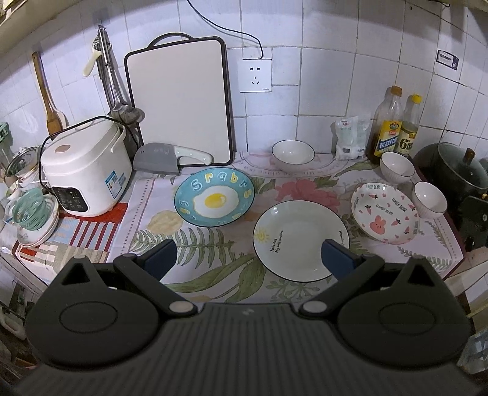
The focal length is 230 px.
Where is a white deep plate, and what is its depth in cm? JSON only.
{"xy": [290, 233], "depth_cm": 47.9}
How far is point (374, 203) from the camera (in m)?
0.529
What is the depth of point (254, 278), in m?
0.414
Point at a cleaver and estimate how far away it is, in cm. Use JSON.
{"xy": [153, 157], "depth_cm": 62.1}
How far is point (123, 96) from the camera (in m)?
0.539
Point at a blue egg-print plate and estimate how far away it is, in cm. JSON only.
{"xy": [214, 197], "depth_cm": 57.1}
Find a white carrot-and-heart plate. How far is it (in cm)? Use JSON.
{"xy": [383, 212], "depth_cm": 50.6}
